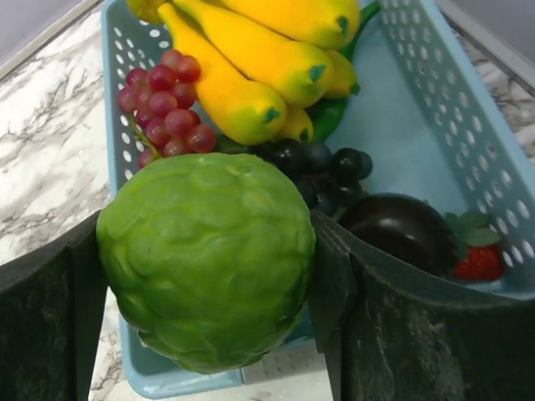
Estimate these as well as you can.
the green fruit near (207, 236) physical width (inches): 2.5
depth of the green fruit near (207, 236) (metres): 0.100
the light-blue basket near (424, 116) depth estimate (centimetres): 25.9
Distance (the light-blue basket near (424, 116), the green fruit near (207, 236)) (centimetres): 21.8
